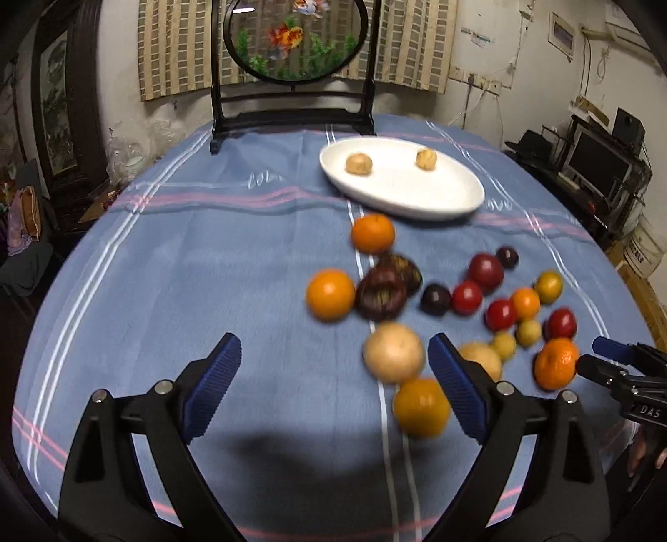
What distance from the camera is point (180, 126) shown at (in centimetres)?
98.2

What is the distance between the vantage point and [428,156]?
15.52 inches

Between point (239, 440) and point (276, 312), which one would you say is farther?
point (276, 312)

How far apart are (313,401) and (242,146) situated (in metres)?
0.466

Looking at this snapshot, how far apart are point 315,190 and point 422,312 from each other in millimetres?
215

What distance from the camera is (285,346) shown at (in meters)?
0.181

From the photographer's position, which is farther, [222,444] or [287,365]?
[287,365]

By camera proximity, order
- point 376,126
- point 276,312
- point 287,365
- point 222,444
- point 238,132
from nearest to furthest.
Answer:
point 222,444
point 287,365
point 276,312
point 238,132
point 376,126

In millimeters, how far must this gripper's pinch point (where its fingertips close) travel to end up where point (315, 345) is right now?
61

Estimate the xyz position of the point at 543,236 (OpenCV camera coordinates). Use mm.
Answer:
(335, -44, 306)

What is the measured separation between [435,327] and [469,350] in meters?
0.045

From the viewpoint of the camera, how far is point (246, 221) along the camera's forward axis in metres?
0.281

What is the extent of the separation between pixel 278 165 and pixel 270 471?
398mm

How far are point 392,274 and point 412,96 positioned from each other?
119.8cm

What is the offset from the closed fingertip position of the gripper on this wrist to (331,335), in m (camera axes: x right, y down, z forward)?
(-0.001, 0.020, 0.061)

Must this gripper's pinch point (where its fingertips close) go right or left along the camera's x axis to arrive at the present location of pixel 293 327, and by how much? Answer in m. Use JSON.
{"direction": "left", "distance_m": 0.031}

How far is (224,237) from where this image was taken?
0.851 feet

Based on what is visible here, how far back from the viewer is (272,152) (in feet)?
1.400

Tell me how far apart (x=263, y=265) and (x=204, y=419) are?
0.585 ft

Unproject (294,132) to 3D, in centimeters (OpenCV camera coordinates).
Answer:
(-8.9, -29.7, 52.1)

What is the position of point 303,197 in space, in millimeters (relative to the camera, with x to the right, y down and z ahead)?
(-36, -81, 302)

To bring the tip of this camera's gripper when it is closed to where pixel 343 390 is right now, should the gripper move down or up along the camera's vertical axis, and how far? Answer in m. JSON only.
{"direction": "down", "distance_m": 0.051}

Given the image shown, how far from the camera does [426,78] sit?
33.48 inches

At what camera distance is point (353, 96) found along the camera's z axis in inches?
19.01

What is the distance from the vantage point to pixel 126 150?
94.5cm

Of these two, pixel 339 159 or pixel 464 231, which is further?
pixel 339 159

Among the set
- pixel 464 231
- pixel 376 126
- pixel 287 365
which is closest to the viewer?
pixel 287 365
